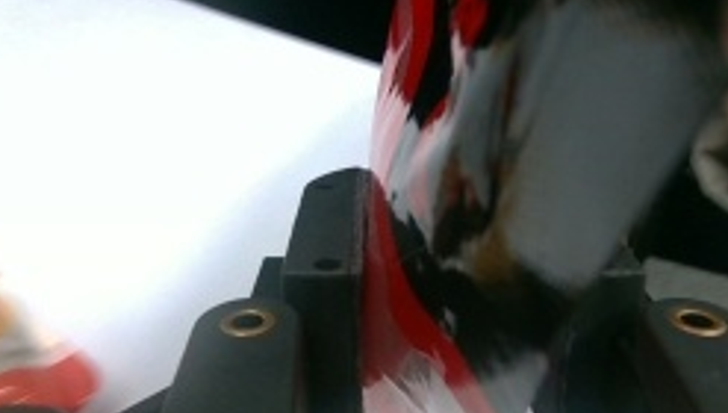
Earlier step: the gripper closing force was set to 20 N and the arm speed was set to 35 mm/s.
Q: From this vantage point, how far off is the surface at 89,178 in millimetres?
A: 338 mm
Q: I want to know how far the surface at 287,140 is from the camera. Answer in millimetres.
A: 408 mm
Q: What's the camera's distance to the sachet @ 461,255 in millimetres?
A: 74 mm
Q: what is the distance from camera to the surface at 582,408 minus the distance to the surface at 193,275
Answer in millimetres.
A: -213 mm
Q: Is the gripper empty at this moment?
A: No, the gripper has an item between its jaws.
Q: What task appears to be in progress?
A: Picking up or moving a packaged item.
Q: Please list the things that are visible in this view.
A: Black gripper jaws, a shiny red, black and silver package, a white surface, and a blurry red-and-white item.
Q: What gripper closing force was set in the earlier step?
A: The gripper closing force was set to 20 N.
